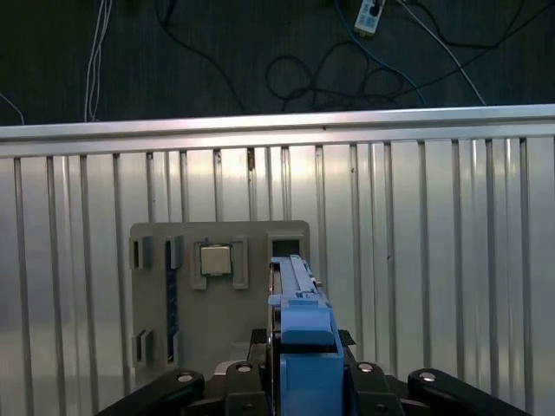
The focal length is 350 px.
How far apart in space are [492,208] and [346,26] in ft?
3.476

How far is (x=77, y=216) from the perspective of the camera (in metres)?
0.406

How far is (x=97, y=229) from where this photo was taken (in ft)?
1.332

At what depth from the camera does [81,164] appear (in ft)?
1.335

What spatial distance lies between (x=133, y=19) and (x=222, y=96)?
431 millimetres

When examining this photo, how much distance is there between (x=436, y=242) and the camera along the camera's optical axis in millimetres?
402

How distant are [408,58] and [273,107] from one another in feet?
1.707

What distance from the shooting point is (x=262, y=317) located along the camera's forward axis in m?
0.397

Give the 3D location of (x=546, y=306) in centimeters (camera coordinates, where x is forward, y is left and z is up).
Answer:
(40.0, -31.8, -11.0)

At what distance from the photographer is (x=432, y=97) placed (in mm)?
1234

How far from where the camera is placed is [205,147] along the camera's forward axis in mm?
405

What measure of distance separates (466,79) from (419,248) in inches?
43.89

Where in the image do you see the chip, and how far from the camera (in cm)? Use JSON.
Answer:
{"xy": [215, 258], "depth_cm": 38.4}

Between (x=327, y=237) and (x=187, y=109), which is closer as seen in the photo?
(x=327, y=237)

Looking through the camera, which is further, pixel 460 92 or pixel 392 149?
pixel 460 92

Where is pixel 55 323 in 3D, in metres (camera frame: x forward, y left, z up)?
(0.408, 0.264, -0.133)

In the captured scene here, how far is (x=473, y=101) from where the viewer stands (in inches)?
48.59
